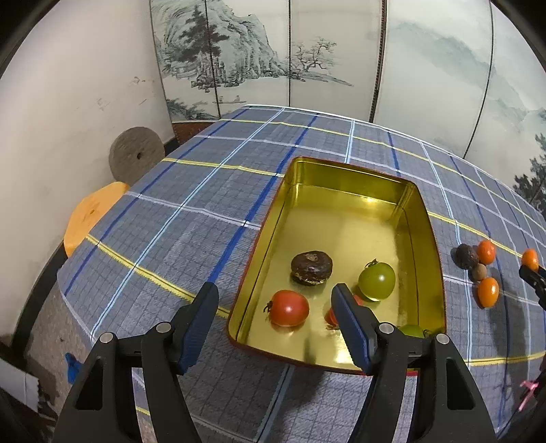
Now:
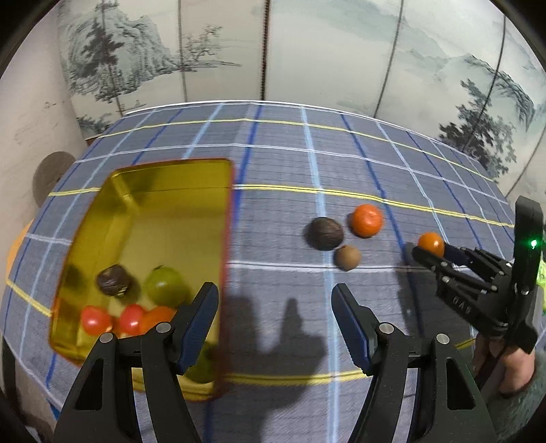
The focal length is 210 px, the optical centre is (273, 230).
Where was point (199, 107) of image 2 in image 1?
[331, 119]
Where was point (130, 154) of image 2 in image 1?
[277, 145]
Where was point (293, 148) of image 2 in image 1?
[429, 182]
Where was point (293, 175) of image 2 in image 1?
[436, 205]
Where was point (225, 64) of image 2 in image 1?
[336, 81]
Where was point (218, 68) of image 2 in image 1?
[329, 83]
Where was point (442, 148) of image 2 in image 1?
[519, 200]
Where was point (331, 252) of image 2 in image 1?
[467, 271]
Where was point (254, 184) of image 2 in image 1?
hidden
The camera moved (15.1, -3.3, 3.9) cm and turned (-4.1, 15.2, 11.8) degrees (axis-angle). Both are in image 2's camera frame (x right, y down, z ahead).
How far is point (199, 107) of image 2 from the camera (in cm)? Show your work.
In image 1: (331, 119)
Lens distortion: too large to triangulate
Depth ≈ 44.8 cm
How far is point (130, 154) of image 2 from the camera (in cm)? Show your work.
In image 1: (277, 145)
Lens distortion: too large to triangulate
Depth ≈ 31.8 cm
